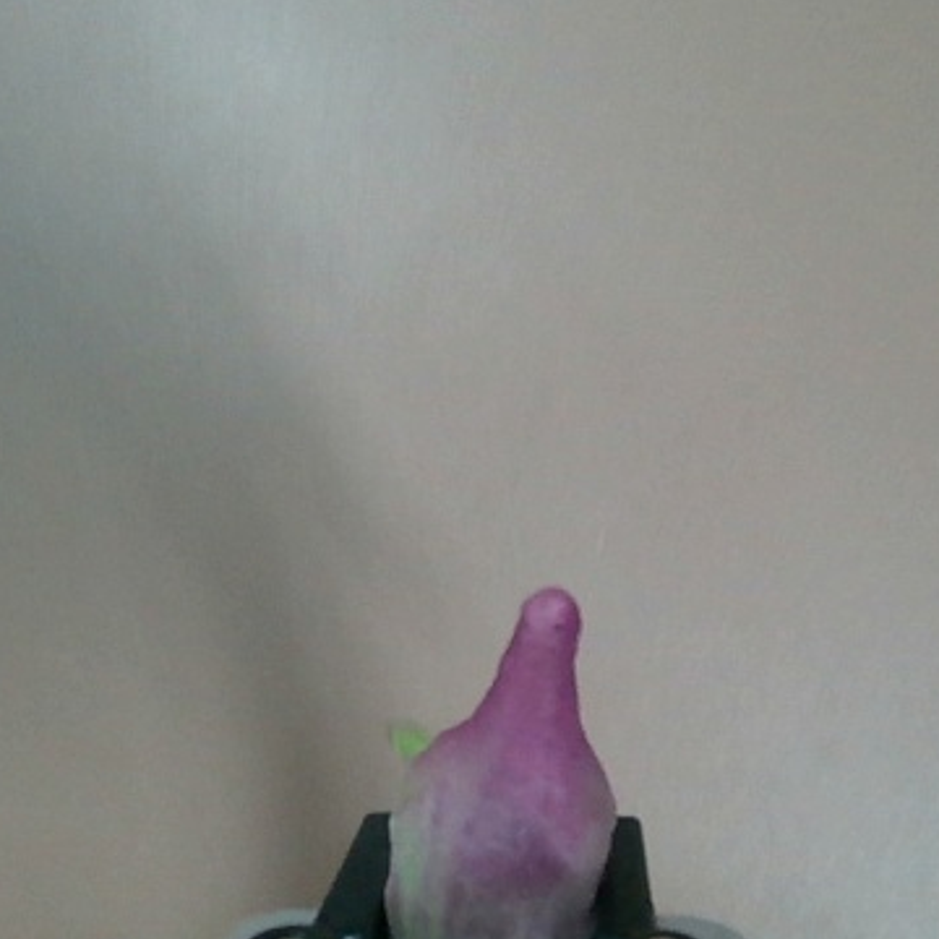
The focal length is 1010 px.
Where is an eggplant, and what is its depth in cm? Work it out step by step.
Position in the image: (504, 885)
Edge pixels: (392, 861), (600, 877)
Apparent size = sqrt((600 - 392)^2 + (877 - 861)^2) = 209 px
True size: about 2.8 cm
Depth = focal length * true size / apparent size = 1010 * 2.8 / 209 = 13.5 cm
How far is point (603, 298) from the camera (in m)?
0.317
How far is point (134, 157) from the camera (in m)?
0.310
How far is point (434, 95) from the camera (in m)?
0.315
